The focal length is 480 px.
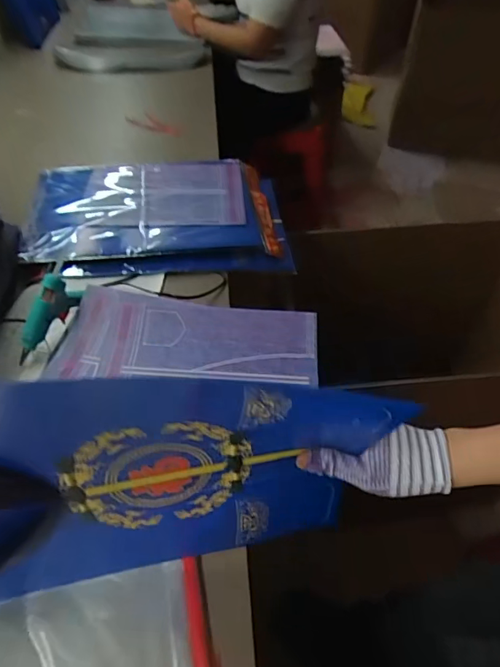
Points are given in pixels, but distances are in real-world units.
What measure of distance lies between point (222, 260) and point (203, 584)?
1.635ft

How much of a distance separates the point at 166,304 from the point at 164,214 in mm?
244

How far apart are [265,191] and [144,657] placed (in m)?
0.814

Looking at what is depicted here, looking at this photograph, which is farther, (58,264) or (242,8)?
(242,8)

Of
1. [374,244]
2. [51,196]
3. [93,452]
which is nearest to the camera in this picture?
[93,452]

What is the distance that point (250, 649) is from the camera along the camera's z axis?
16.90 inches

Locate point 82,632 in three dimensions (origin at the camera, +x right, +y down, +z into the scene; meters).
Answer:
(-0.153, 0.271, 0.438)

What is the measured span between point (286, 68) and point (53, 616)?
6.544ft

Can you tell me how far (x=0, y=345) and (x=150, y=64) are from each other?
131.8cm

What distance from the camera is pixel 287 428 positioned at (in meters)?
0.393

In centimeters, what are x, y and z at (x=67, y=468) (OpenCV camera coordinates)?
(-13.3, 9.8, 35.0)

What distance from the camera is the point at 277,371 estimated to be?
62.9cm

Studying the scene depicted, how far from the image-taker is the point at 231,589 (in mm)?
461

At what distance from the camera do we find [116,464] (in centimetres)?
36.0

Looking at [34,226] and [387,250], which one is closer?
[34,226]

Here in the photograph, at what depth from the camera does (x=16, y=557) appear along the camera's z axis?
40.0 centimetres

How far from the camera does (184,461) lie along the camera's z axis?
1.233 ft

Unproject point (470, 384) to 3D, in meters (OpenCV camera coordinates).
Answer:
(0.352, 0.081, 0.771)

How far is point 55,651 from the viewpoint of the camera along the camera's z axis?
1.396 ft

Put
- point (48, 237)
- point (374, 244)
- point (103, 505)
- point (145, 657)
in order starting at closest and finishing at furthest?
point (103, 505) → point (145, 657) → point (48, 237) → point (374, 244)

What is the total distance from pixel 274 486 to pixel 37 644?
0.251 m

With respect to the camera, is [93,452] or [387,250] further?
[387,250]

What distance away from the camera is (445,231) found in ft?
3.528
